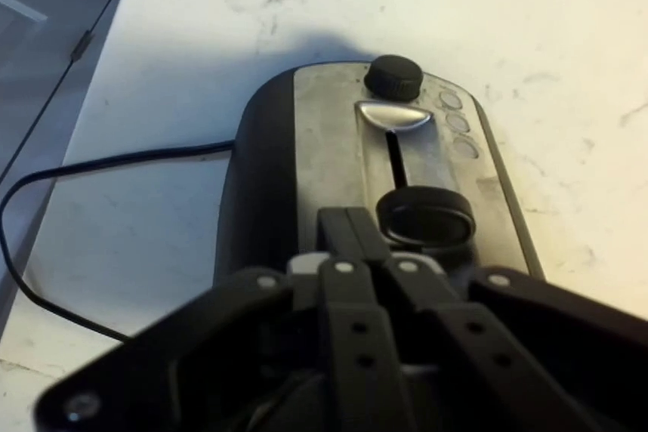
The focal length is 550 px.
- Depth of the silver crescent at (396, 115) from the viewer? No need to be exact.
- 11 in
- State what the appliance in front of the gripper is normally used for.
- It is normally used for toasting slices of bread.
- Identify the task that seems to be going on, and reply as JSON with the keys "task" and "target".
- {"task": "operating a control on an appliance", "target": "black lever knob"}
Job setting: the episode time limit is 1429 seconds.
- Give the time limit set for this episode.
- The episode time limit is 1429 seconds.
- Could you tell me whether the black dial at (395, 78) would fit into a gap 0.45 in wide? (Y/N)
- N
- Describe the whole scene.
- A dark jointed gripper reaches toward the end of a silver and black toaster that has a slot, black knobs and a column of three round buttons. The toaster sits on a pale, marked surface, with a black cord curving off to the left. Part of a white panel and a darker area show beyond the surface's edge at the upper left.
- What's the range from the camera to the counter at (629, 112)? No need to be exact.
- 14 in
